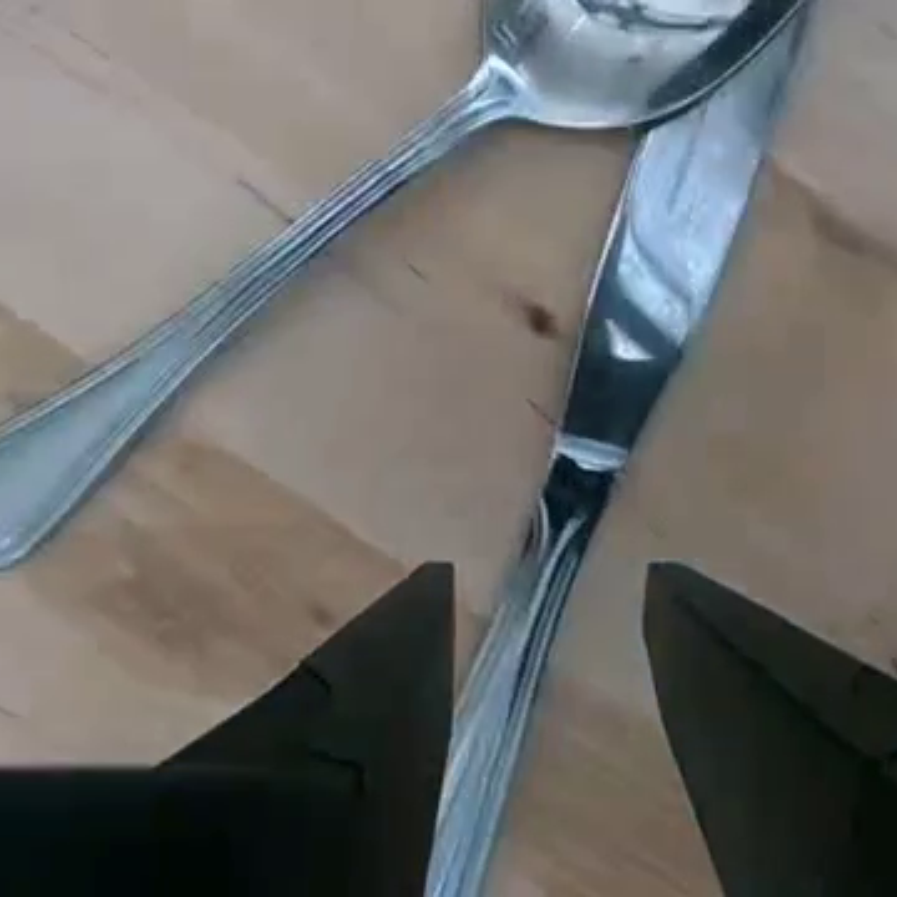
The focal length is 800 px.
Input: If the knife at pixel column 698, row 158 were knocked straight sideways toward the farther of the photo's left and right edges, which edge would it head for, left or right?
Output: Left
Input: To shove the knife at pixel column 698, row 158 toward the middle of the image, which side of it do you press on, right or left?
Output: Right
